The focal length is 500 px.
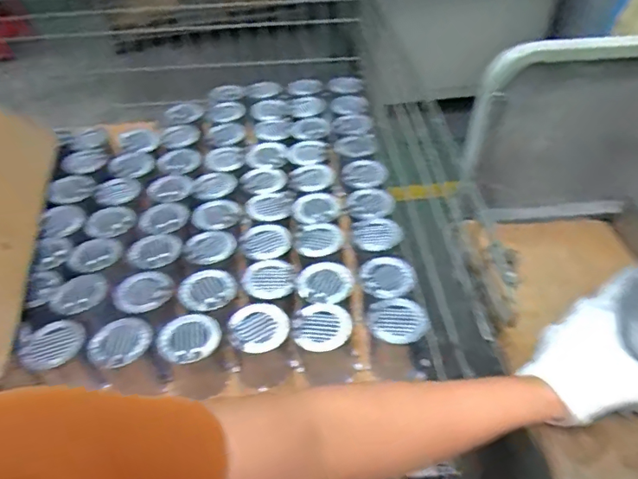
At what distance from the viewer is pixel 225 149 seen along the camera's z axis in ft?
3.712

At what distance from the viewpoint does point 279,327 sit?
759mm

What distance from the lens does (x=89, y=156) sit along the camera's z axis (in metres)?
1.127

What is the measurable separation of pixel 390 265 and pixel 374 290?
6.6cm

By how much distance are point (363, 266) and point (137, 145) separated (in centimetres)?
62.2

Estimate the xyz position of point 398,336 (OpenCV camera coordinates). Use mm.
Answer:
(119, 145, 744)

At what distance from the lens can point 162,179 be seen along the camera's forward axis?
3.510 feet

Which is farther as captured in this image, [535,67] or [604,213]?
[604,213]

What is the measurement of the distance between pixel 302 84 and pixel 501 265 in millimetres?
929

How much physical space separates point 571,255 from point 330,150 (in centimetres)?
59.5

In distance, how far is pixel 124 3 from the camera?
118.1 cm

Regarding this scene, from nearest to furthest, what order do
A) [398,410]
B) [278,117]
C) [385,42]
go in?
[398,410]
[278,117]
[385,42]

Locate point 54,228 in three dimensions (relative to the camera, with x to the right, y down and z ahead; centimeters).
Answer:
(-50.3, -2.1, 94.6)

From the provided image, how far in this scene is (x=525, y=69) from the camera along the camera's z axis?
525mm

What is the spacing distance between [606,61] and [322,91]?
0.856 metres

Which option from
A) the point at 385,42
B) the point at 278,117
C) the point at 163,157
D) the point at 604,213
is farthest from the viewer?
the point at 385,42

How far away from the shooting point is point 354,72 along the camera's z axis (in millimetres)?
1365

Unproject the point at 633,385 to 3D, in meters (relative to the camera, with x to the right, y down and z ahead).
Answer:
(0.269, 0.125, 0.426)

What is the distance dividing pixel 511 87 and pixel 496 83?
1.9 centimetres

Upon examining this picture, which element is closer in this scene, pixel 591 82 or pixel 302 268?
pixel 591 82

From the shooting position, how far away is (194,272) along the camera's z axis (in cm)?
85.0

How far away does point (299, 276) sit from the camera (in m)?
0.850

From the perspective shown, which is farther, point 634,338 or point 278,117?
point 278,117
